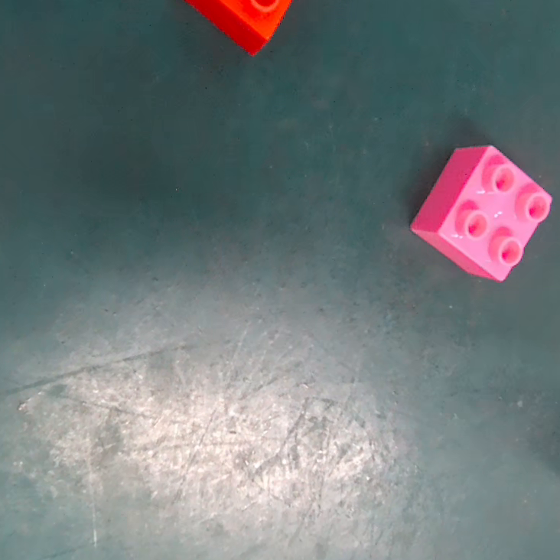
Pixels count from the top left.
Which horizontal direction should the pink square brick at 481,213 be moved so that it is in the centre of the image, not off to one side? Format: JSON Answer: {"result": "left"}
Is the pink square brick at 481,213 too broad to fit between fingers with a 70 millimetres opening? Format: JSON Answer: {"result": false}
